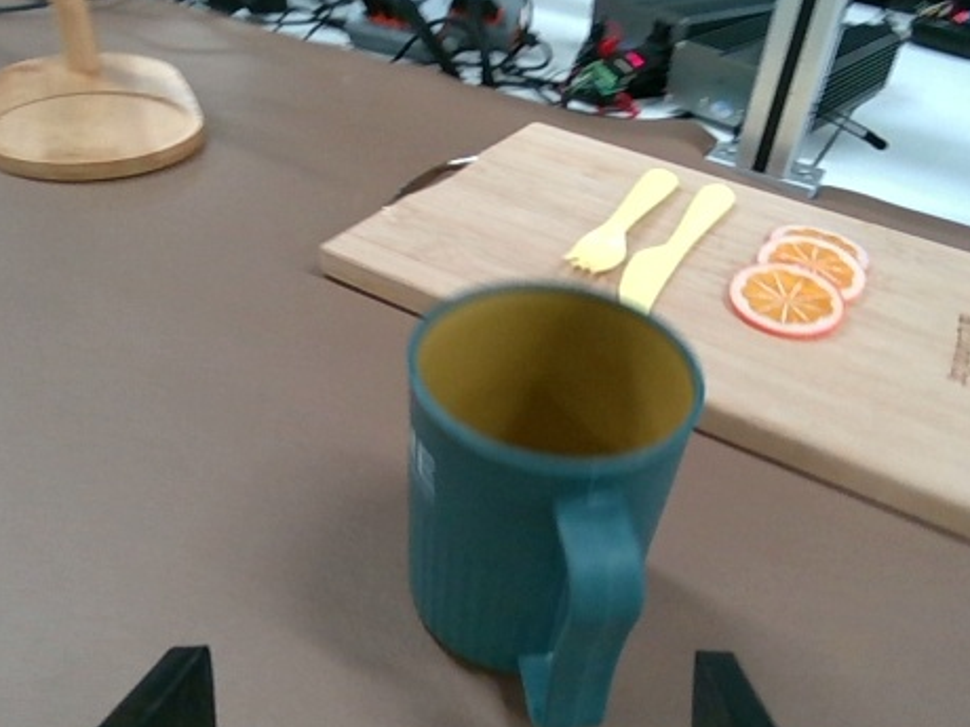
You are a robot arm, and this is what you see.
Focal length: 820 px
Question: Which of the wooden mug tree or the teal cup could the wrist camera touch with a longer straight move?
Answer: the wooden mug tree

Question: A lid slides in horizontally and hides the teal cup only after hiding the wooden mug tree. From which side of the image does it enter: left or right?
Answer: left

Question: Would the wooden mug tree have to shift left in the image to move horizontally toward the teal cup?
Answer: no

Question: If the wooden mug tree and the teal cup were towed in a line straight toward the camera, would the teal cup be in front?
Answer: yes

